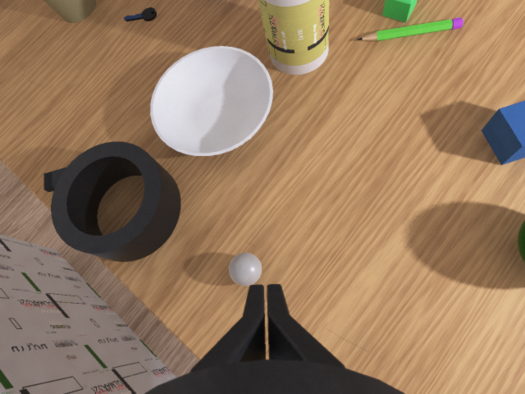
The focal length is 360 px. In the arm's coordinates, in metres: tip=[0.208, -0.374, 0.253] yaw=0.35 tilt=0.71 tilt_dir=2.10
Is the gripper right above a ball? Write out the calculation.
Ball: pixel (245, 269)
Where the gripper would land if lowered vertically: (299, 315)
Error right in the image ≈ -0.041 m
Error up in the image ≈ 0.038 m
Image right, in the arm's axes = (cos(yaw), sin(yaw)) = (cos(0.35), sin(0.35)) = (0.939, 0.343)
Image up, in the arm's axes = (-sin(yaw), cos(yaw)) = (-0.343, 0.939)
Move = error right × image right + error up × image up = -0.041 × (0.939, 0.343) + 0.038 × (-0.343, 0.939) = (-0.052, 0.022) m
New position = tip + move = (0.208, -0.374) + (-0.052, 0.022) = (0.156, -0.352) m
Length of the move = √((-0.052)² + 0.022²) = 0.056 m
Lined up (within 0.02 m)? 0.056 ≥ 0.02, so no
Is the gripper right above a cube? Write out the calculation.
Cube: pixel (399, 9)
Where the gripper would land if lowered vertically: (299, 315)
Error right in the image ≈ 0.125 m
Error up in the image ≈ 0.301 m
Image right, in the arm's axes = (cos(yaw), sin(yaw)) = (cos(0.35), sin(0.35)) = (0.939, 0.343)
Image up, in the arm's axes = (-sin(yaw), cos(yaw)) = (-0.343, 0.939)
Move = error right × image right + error up × image up = 0.125 × (0.939, 0.343) + 0.301 × (-0.343, 0.939) = (0.014, 0.326) m
New position = tip + move = (0.208, -0.374) + (0.014, 0.326) = (0.222, -0.048) m
Length of the move = √(0.014² + 0.326²) = 0.326 m
Lined up (within 0.02 m)? 0.326 ≥ 0.02, so no
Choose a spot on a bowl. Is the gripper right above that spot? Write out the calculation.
Bowl: pixel (212, 101)
Where the gripper would land if lowered vertically: (299, 315)
Error right in the image ≈ -0.081 m
Error up in the image ≈ 0.225 m
Image right, in the arm's axes = (cos(yaw), sin(yaw)) = (cos(0.35), sin(0.35)) = (0.939, 0.343)
Image up, in the arm's axes = (-sin(yaw), cos(yaw)) = (-0.343, 0.939)
Move = error right × image right + error up × image up = -0.081 × (0.939, 0.343) + 0.225 × (-0.343, 0.939) = (-0.153, 0.183) m
New position = tip + move = (0.208, -0.374) + (-0.153, 0.183) = (0.055, -0.191) m
Length of the move = √((-0.153)² + 0.183²) = 0.239 m
Lined up (within 0.02 m)? 0.239 ≥ 0.02, so no
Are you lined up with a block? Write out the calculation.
Block: pixel (507, 133)
Where the gripper would land if lowered vertically: (299, 315)
Error right in the image ≈ 0.185 m
Error up in the image ≈ 0.139 m
Image right, in the arm's axes = (cos(yaw), sin(yaw)) = (cos(0.35), sin(0.35)) = (0.939, 0.343)
Image up, in the arm's axes = (-sin(yaw), cos(yaw)) = (-0.343, 0.939)
Move = error right × image right + error up × image up = 0.185 × (0.939, 0.343) + 0.139 × (-0.343, 0.939) = (0.126, 0.194) m
New position = tip + move = (0.208, -0.374) + (0.126, 0.194) = (0.334, -0.180) m
Length of the move = √(0.126² + 0.194²) = 0.231 m
Lined up (within 0.02 m)? 0.231 ≥ 0.02, so no
